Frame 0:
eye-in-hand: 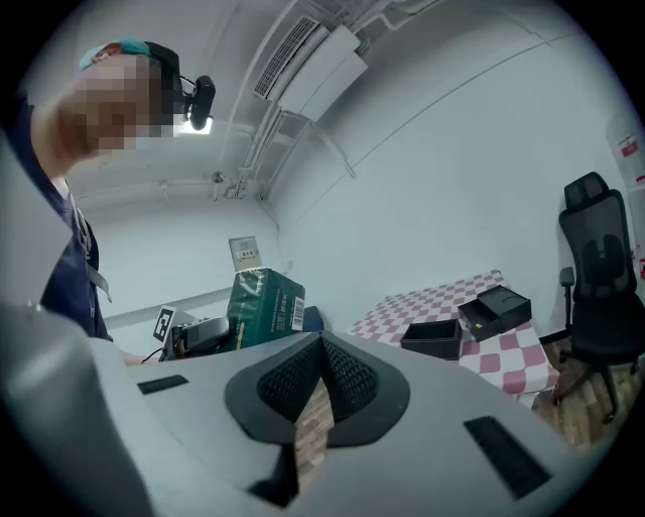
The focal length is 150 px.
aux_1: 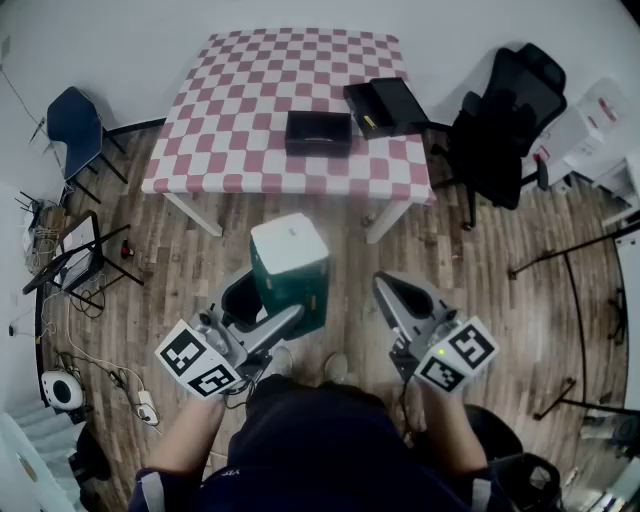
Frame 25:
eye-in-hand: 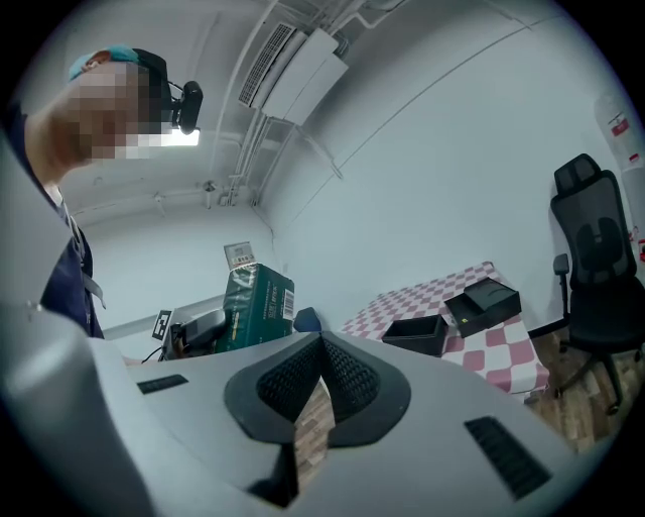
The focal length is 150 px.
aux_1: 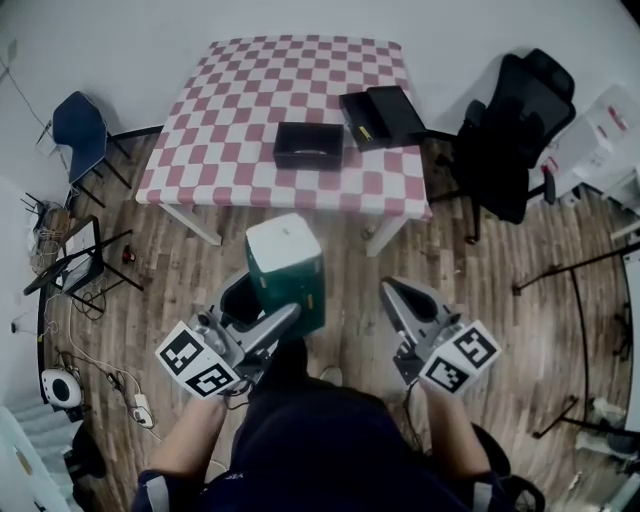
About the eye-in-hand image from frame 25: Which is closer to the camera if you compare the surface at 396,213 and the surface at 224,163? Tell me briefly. Pretty sure it's the surface at 396,213.
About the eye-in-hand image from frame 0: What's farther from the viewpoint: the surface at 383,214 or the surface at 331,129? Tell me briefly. The surface at 331,129, it's more distant.
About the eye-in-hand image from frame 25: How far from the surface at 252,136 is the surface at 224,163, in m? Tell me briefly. Close to 0.73 meters.
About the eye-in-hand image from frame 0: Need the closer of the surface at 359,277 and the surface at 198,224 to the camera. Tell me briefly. That's the surface at 359,277.
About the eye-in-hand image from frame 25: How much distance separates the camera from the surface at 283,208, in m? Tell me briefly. Depth: 2.44 meters.
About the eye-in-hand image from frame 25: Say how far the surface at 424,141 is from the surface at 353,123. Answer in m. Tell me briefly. Roughly 0.77 meters.
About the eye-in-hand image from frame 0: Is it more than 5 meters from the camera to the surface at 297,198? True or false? False
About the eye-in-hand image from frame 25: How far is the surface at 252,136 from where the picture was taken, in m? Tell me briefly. The surface at 252,136 sits about 1.62 meters away.
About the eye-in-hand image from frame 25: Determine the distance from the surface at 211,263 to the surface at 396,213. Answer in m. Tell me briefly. Estimated: 2.60 meters.
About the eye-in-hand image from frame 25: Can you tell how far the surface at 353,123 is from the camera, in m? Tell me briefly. Its depth is about 1.25 meters.
